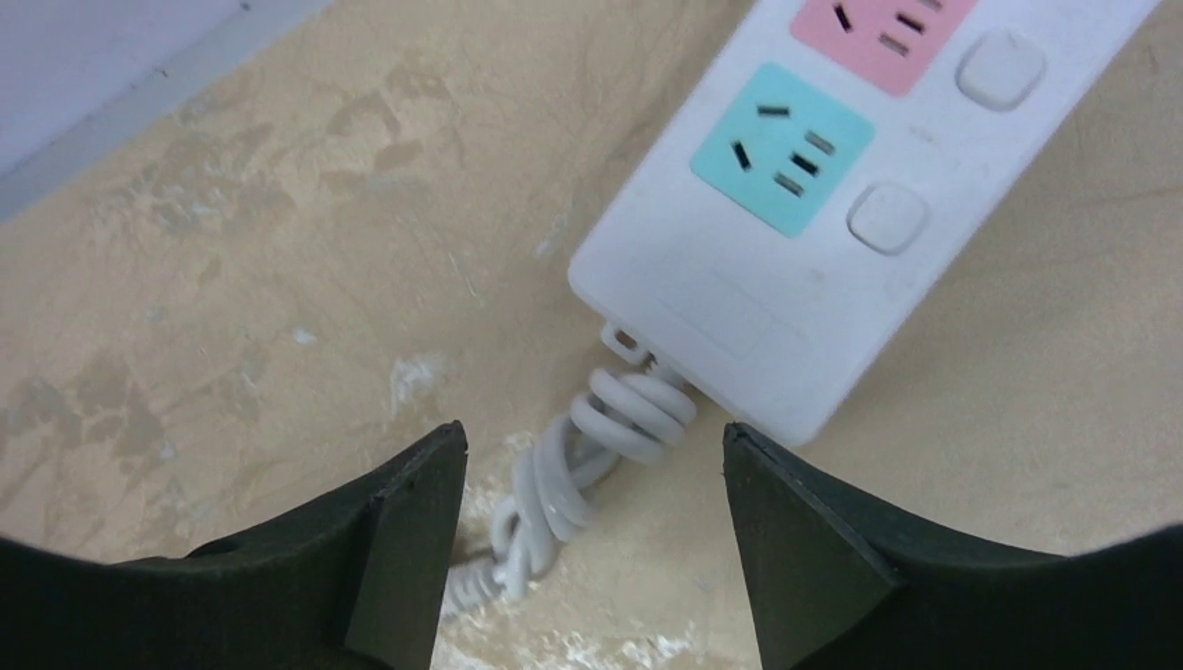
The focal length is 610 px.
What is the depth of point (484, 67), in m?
0.209
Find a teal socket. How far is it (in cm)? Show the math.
Position in the image: (786, 143)
Edge pixels: (742, 205), (821, 92)
Span in the image = √((821 - 742)² + (205 - 92)²) = 138 px
Physical span ≈ 3.4 cm
Distance from the camera = focal length · physical span / span in the image = 610 · 3.4 / 138 = 15.0 cm
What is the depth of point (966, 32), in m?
0.145
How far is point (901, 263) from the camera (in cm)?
14.6
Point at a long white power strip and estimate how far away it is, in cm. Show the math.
Position in the image: (872, 112)
Edge pixels: (634, 175), (870, 362)
Span in the image = √((870 - 634)² + (362 - 175)²) = 301 px
Physical span ≈ 7.7 cm
Distance from the camera = focal length · physical span / span in the image = 610 · 7.7 / 301 = 15.6 cm
